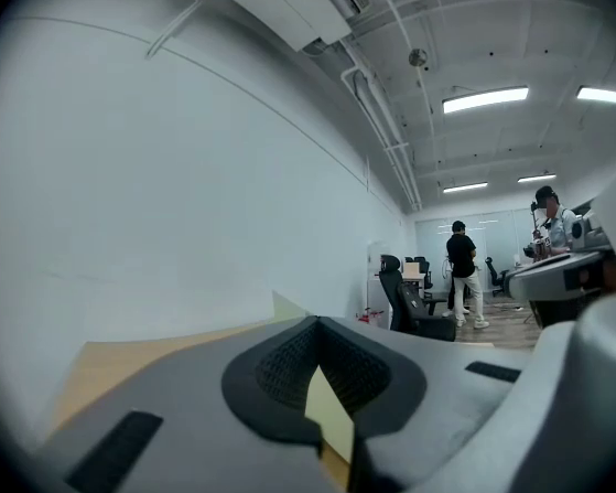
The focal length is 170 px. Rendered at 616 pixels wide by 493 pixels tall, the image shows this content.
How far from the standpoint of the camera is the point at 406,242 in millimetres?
4910

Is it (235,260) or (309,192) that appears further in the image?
(309,192)

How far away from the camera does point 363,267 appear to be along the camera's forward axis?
2009 millimetres

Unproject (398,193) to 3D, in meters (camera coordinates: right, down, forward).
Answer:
(2.576, -1.503, 4.223)

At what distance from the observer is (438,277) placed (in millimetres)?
4190

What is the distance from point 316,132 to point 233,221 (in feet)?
4.030

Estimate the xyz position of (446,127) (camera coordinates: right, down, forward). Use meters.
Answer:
(2.971, -2.550, 2.390)

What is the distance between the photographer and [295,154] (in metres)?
1.171

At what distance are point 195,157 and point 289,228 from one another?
67.8cm

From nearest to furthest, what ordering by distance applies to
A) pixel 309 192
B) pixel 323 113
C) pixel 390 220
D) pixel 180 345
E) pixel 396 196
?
1. pixel 180 345
2. pixel 309 192
3. pixel 323 113
4. pixel 390 220
5. pixel 396 196

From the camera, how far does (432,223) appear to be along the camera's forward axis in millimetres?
4457

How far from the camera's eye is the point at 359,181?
83.24 inches

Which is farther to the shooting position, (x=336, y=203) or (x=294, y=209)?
(x=336, y=203)

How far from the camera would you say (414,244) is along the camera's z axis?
4737 mm

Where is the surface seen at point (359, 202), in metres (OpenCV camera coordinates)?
(0.670, -0.571, 2.046)

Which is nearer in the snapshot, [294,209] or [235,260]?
[235,260]

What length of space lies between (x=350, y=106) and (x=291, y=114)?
4.967ft

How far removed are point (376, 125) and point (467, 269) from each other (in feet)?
8.294

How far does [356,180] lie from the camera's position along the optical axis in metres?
2.029

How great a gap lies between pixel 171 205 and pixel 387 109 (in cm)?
220.8

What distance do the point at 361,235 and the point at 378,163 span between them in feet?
6.311

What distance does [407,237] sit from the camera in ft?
16.198

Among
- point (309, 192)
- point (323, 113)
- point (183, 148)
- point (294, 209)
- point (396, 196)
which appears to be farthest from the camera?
point (396, 196)
